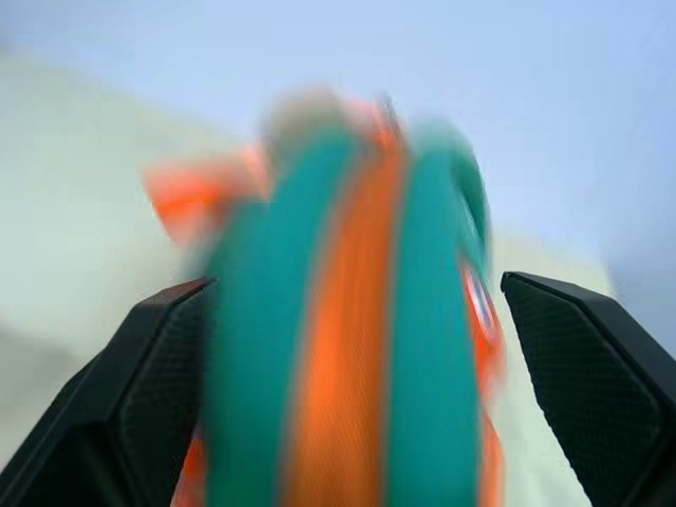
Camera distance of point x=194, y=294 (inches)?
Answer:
3.3
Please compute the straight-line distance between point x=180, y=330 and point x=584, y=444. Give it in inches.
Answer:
3.0
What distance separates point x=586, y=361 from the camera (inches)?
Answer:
2.8
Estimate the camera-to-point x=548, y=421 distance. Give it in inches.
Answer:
3.3
